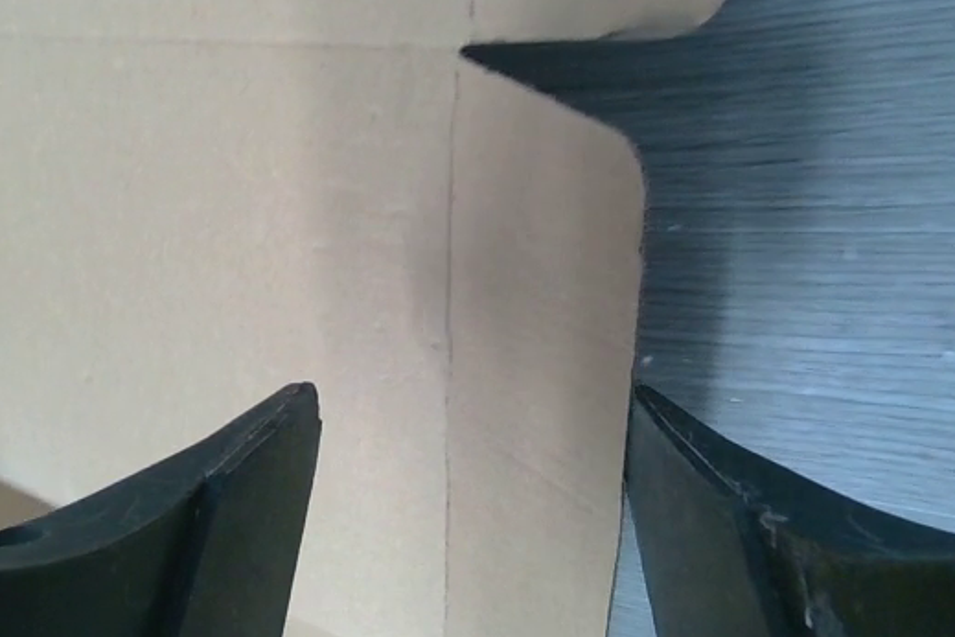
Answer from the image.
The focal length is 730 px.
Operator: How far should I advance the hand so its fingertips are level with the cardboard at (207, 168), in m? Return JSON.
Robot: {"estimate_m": 0.098}
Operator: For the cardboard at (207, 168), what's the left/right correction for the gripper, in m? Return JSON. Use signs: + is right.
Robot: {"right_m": -0.082}
